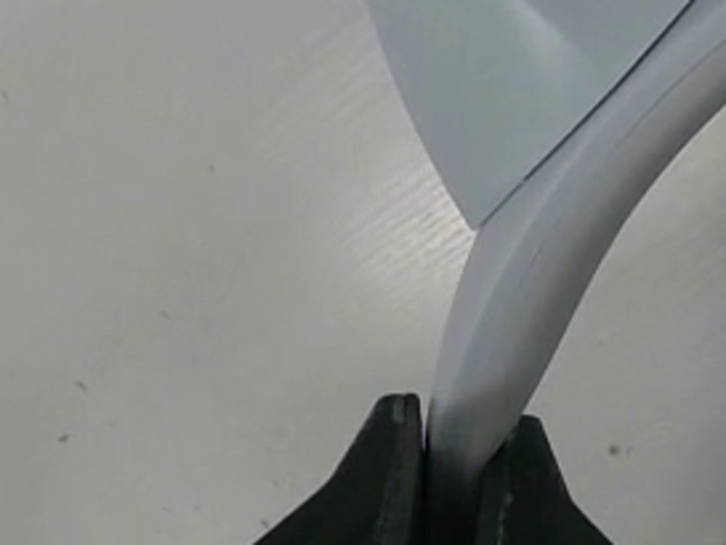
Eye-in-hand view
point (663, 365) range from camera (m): 0.316
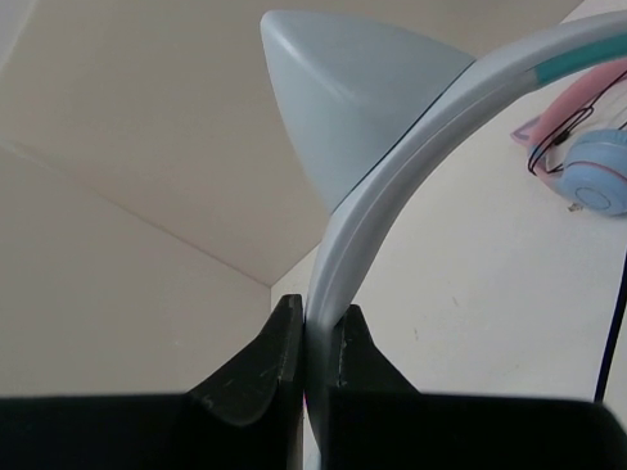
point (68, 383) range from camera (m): 0.608
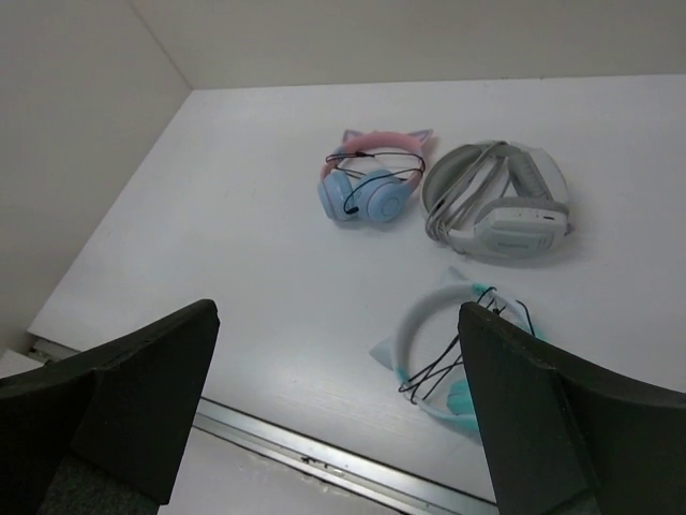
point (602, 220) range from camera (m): 0.586
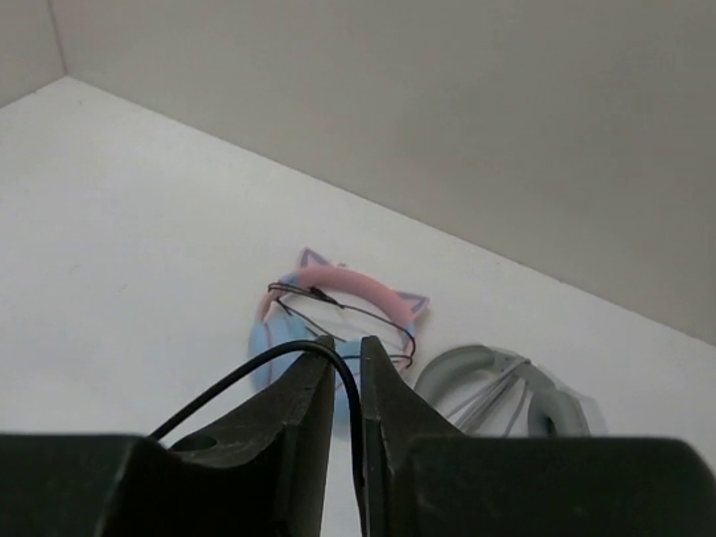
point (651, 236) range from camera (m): 0.642
